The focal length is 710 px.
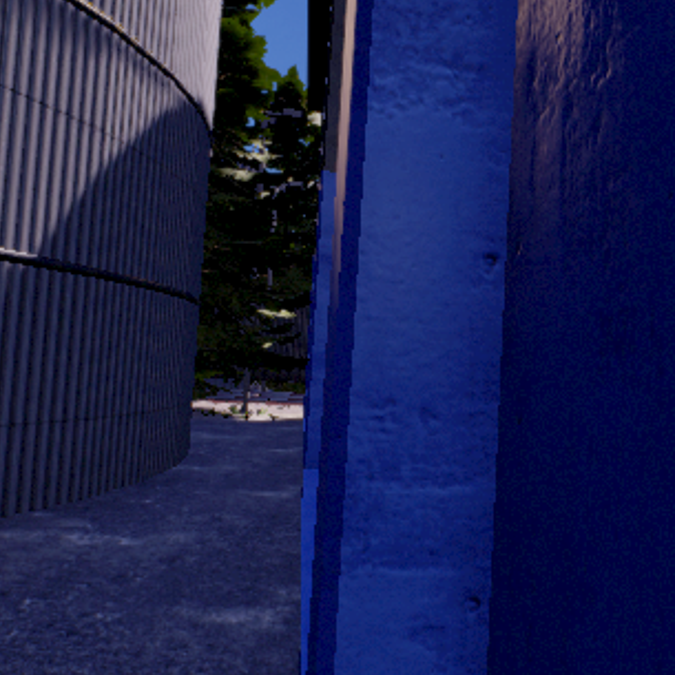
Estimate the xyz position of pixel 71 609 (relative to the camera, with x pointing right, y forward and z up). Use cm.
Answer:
(-183, 537, -192)

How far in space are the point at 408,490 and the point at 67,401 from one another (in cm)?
762

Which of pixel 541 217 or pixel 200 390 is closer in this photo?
pixel 541 217

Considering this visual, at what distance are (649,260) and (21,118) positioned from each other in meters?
8.28

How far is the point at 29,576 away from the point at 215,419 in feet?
49.3

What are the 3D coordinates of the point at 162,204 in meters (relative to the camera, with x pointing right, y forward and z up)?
(-2.46, 10.71, 1.94)

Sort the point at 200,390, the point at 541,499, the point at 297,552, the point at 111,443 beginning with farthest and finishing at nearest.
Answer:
the point at 200,390
the point at 111,443
the point at 297,552
the point at 541,499

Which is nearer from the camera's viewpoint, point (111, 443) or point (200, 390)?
point (111, 443)

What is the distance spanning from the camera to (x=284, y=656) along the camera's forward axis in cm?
455

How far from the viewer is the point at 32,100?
8256 mm

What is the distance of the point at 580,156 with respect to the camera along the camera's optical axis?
1.54m

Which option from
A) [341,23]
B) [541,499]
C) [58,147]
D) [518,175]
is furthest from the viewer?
[341,23]

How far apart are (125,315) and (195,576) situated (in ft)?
15.4

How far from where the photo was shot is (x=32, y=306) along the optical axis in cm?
840

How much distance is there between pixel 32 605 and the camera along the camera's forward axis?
5.46 meters

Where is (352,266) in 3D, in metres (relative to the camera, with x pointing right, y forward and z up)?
(0.06, 2.11, 0.21)

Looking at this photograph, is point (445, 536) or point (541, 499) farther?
point (445, 536)

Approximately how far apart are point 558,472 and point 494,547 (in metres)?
0.59

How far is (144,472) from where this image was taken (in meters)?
10.7

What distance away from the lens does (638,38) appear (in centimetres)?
127

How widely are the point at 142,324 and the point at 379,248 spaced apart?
8.71 meters

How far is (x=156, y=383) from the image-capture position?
1091 centimetres

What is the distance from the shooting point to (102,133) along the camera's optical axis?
9228 millimetres
